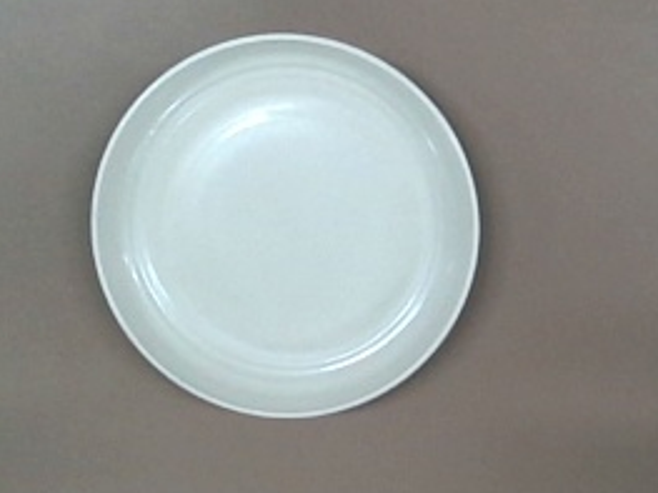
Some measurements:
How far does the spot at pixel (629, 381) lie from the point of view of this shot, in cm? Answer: 51.9 centimetres
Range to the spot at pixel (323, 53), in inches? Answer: 19.4 inches
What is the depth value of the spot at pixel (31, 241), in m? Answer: 0.539 metres
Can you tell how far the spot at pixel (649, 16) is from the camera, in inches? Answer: 19.3 inches
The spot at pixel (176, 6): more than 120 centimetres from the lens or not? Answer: nope
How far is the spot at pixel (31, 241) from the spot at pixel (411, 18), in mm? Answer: 238 millimetres
